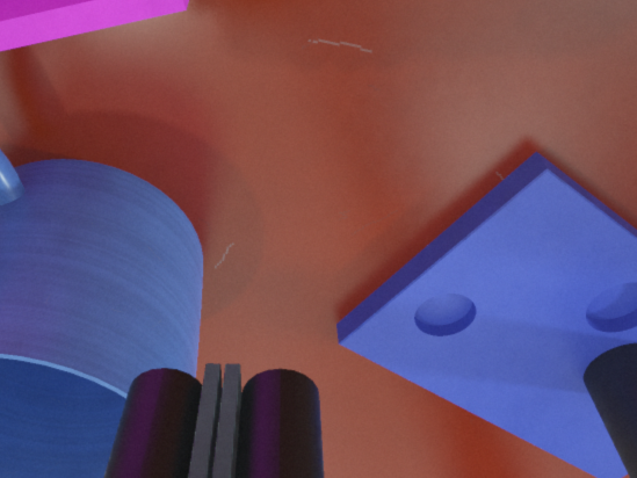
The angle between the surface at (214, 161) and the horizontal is 0°.
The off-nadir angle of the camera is 40°.
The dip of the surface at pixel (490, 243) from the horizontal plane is 0°.
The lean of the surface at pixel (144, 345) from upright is 0°.
